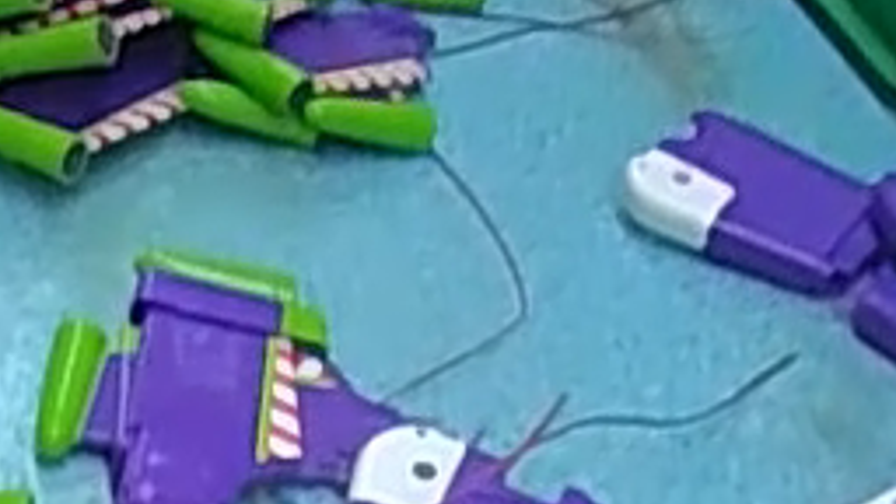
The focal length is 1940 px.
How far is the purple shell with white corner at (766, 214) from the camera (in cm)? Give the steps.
Opposite edges: (630, 157), (876, 257)
Physical size ≈ 6.9 cm
Size in the image = sqrt((876 - 630)^2 + (257 - 157)^2) = 266 px
Distance = focal length * physical size / size in the image = 1940 * 6.9 / 266 = 50.3 cm
